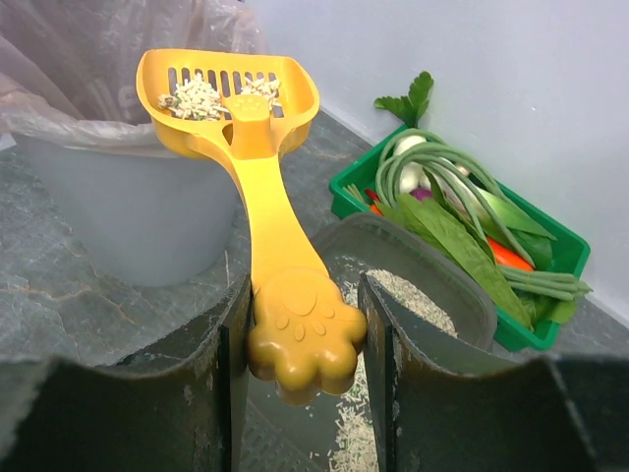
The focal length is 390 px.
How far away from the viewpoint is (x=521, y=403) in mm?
44

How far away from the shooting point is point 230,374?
98 mm

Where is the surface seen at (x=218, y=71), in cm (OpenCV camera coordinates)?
(-6.4, -11.3, 26.1)

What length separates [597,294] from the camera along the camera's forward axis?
639 mm

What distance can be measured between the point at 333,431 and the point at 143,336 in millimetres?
246

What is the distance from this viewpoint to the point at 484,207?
0.584 metres

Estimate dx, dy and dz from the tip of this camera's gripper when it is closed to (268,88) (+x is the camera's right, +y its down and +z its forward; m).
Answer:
(-0.028, -0.120, 0.116)

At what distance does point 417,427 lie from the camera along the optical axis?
0.073 metres

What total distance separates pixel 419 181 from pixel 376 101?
19.8cm

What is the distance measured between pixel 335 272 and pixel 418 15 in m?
0.424

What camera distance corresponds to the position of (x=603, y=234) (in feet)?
1.946

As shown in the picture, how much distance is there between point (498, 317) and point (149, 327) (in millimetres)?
442

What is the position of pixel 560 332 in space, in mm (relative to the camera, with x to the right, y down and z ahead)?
(377, 146, 577)

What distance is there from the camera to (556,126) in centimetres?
55.8

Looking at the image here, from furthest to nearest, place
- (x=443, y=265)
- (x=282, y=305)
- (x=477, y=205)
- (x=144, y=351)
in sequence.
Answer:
(x=477, y=205) → (x=443, y=265) → (x=282, y=305) → (x=144, y=351)

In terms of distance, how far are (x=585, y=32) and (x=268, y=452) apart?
2.010 feet

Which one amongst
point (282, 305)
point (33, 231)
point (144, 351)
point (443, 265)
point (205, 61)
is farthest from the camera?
point (33, 231)

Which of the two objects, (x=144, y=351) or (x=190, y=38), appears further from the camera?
(x=190, y=38)

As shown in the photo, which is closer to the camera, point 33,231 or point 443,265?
point 443,265

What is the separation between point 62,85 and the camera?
1.296 ft

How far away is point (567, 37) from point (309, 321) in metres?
0.579

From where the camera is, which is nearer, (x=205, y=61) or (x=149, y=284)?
(x=205, y=61)

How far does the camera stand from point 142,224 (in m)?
0.371

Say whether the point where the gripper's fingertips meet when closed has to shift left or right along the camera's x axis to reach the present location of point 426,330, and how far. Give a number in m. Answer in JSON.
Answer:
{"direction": "right", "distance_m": 0.029}

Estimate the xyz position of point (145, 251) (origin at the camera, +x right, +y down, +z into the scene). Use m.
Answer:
(-0.180, 0.016, 0.414)

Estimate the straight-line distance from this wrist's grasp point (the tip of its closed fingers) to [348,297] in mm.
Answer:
394

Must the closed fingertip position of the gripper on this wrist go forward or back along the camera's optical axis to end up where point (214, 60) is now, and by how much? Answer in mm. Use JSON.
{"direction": "forward", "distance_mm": 113}
